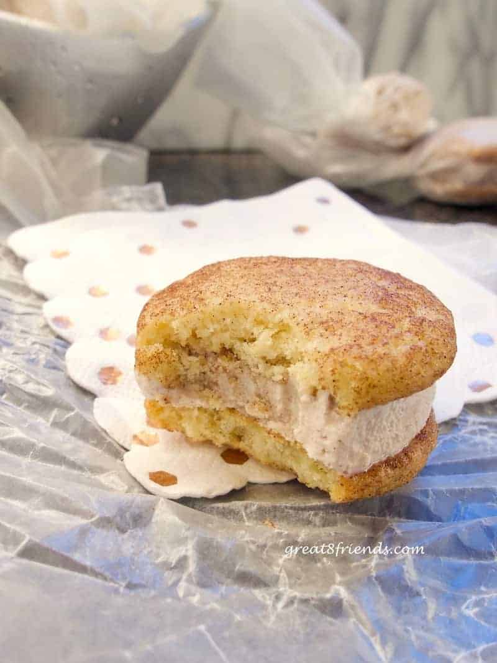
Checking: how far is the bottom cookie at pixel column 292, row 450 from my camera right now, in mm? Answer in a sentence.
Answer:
The bottom cookie at pixel column 292, row 450 lies at roughly 265 millimetres from the camera.
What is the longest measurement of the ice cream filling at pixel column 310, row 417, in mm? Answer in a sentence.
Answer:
The estimated length of the ice cream filling at pixel column 310, row 417 is 64 millimetres.
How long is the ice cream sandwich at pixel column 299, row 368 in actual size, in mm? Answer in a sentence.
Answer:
Measured along its longest side, the ice cream sandwich at pixel column 299, row 368 is about 70 millimetres.
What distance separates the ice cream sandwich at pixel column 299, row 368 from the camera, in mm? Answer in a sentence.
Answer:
Judging by eye, the ice cream sandwich at pixel column 299, row 368 is 249 millimetres from the camera.
